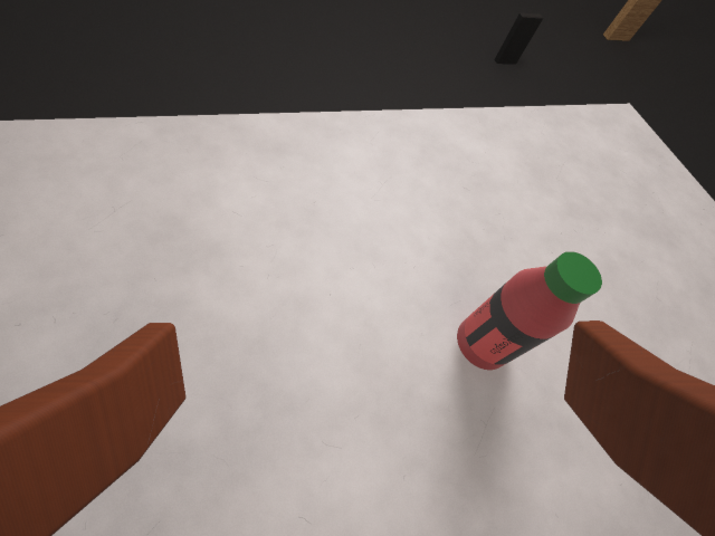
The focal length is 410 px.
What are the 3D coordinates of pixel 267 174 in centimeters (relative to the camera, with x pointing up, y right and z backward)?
(8.9, -8.6, -39.1)

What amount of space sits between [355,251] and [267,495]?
0.201 meters

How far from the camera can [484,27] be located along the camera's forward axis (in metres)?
2.419

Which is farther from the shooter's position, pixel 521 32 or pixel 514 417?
pixel 521 32

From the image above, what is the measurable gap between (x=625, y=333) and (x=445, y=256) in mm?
188

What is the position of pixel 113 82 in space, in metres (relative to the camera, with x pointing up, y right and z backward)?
(0.700, -0.918, -1.539)

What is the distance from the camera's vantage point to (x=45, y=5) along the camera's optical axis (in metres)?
1.668

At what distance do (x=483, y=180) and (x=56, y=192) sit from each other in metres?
0.406

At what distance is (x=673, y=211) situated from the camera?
507 mm

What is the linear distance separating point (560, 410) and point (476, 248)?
160mm

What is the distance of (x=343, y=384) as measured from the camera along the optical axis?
1.002 feet

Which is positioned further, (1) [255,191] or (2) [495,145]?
(2) [495,145]

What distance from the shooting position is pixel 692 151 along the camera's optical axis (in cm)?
223.7

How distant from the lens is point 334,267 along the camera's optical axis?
1.167 feet

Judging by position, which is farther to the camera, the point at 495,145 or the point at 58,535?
the point at 495,145

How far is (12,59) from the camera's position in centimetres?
148.4

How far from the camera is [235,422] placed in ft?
0.905

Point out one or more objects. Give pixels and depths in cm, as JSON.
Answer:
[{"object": "bottle", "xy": [527, 310], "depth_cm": 26.6}]
